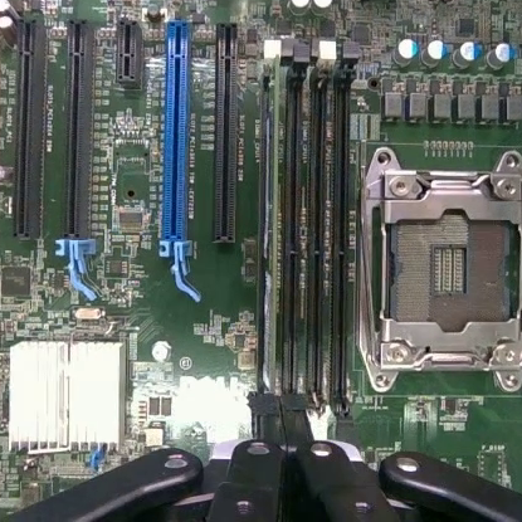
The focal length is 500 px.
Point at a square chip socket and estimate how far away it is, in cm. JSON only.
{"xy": [452, 294], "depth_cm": 21.0}
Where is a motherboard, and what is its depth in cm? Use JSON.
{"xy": [223, 170], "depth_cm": 20.9}
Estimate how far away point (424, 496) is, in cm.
8.6
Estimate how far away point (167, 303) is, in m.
0.209
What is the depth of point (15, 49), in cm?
21.0
